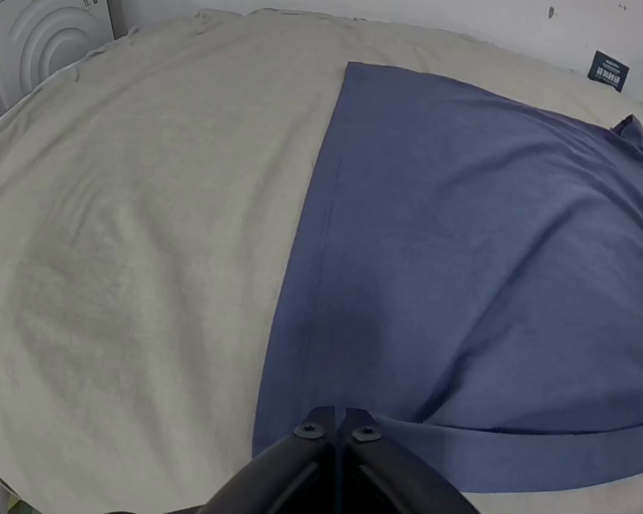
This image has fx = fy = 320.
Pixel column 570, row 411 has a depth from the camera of 12.9 cm.
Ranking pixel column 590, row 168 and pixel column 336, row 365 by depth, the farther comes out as pixel column 590, row 168.
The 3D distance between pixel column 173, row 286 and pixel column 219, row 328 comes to 4.1 cm.
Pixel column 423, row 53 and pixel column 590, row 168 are 36.8 cm apart.
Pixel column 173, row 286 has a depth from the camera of 17.7 cm.
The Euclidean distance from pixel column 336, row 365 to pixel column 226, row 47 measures 58.3 cm.
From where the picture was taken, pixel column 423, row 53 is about 48.9 cm away.
